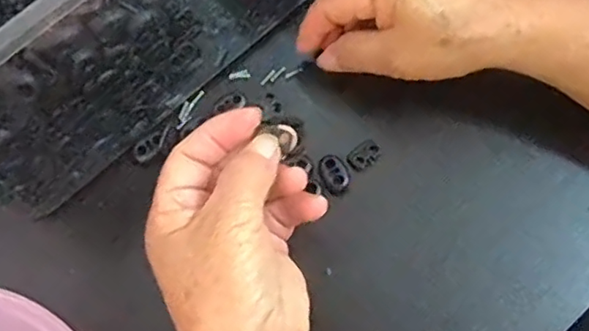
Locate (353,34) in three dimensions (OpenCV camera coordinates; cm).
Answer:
(3.3, -7.1, 31.6)

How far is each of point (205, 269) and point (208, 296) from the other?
1.0 centimetres

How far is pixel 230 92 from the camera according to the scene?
349mm

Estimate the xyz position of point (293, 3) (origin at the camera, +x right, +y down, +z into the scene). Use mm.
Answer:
(0, -95, 348)

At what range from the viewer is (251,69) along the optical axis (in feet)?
1.17

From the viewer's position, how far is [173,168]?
0.27m

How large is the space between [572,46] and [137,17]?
20.3 centimetres

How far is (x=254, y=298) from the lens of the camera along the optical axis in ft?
0.77

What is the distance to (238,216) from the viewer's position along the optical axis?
9.41 inches

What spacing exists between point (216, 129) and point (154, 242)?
2.31 inches

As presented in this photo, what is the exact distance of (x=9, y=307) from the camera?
0.936 ft

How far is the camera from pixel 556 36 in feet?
0.90

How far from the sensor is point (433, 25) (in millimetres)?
282

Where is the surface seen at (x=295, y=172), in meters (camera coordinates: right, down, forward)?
(0.001, 0.003, 0.270)

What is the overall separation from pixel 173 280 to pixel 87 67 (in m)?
0.10

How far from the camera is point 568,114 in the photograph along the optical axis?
0.32m
